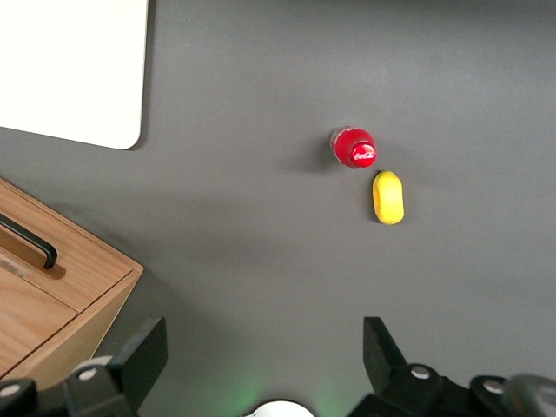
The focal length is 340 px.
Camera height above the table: 547 mm
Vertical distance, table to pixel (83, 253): 53 mm
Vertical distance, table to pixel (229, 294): 0 mm
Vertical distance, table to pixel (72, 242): 45 mm
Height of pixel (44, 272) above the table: 133 mm
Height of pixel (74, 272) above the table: 102 mm
